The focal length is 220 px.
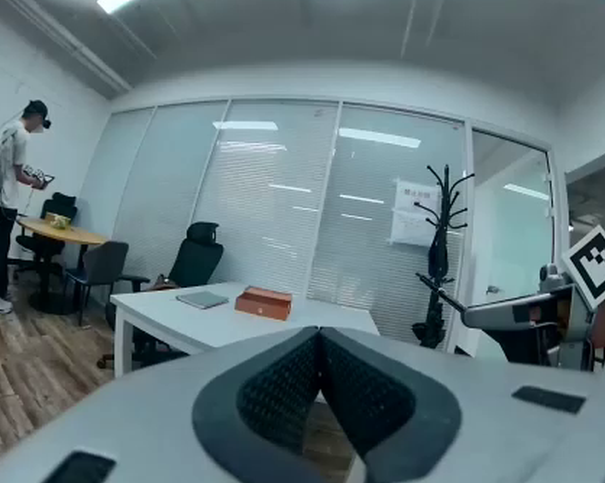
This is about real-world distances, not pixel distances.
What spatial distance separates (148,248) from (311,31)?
2.92m

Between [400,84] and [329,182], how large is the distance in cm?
119.0

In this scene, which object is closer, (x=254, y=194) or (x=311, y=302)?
(x=311, y=302)

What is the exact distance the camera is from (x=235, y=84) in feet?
6.32

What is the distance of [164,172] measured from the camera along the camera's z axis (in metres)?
1.99

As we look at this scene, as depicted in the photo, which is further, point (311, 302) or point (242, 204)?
point (242, 204)

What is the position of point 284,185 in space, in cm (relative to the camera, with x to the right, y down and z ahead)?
(-14.7, -44.1, 169.5)

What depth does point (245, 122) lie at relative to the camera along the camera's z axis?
1.84 metres

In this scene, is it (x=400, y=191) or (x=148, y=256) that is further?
(x=148, y=256)

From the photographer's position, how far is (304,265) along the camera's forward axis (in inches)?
63.15

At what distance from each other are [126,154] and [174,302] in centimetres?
246.0

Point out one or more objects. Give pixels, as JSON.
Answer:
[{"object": "box", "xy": [262, 302]}]

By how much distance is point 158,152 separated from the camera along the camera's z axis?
6.700 feet

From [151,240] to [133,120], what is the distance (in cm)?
172.1

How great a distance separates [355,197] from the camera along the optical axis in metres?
1.57

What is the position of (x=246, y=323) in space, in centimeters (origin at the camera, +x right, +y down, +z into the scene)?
(-22.0, 32.3, 83.7)

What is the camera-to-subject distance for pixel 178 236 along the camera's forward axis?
1.87m

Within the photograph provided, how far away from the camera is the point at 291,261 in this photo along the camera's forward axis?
64.03 inches
